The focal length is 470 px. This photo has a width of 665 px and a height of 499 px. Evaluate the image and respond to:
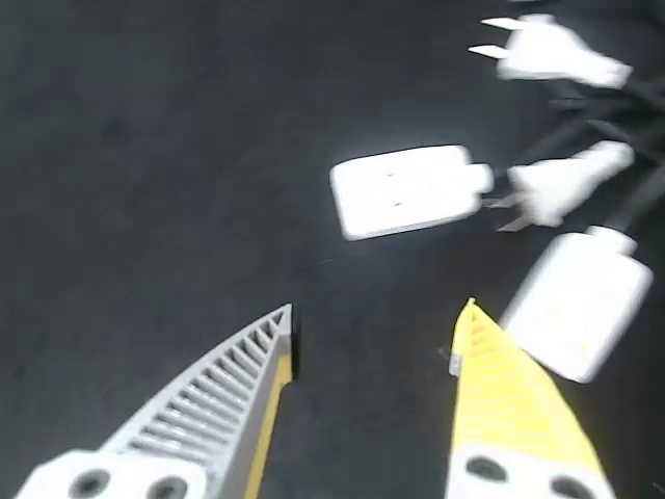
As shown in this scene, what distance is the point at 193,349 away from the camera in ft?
0.69

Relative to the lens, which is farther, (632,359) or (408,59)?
(408,59)

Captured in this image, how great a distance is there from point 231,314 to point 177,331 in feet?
0.09

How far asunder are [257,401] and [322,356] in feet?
0.35

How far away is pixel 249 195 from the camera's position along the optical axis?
0.695 feet

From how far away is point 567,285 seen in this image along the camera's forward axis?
0.561ft

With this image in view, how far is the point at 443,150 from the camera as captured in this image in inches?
7.26

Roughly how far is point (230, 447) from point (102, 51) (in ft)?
0.70

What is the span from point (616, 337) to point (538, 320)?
0.125ft

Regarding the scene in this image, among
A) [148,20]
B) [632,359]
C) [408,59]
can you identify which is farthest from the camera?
[148,20]

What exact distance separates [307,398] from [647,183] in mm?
163

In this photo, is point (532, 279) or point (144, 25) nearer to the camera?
point (532, 279)

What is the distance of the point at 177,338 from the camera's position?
21.1cm

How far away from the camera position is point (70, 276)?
0.22m

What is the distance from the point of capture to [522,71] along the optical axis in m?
0.19

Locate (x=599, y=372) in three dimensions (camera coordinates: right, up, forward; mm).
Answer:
(108, -50, 185)

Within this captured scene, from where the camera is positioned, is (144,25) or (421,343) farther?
(144,25)

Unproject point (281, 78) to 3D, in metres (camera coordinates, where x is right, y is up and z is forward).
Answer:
(-0.018, 0.074, 0.214)

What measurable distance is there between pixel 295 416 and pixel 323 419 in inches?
0.47

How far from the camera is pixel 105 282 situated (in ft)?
0.72

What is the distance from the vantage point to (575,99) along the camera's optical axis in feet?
0.64

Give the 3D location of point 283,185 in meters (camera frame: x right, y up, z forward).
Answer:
(-0.017, 0.026, 0.210)

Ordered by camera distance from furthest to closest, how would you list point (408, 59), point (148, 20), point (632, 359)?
point (148, 20) → point (408, 59) → point (632, 359)
